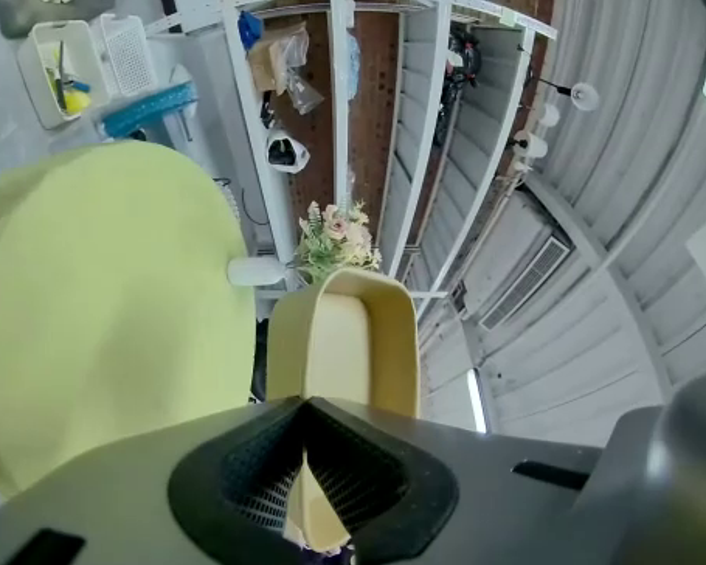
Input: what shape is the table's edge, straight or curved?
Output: curved, like a round table
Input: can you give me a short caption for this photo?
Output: a gripper's view of a yellow bin beside a green table, with shelves and flowers behind it.
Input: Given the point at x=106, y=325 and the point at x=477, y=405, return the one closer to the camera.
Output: point at x=106, y=325
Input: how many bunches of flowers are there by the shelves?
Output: just one
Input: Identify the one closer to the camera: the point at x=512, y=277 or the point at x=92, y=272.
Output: point at x=92, y=272
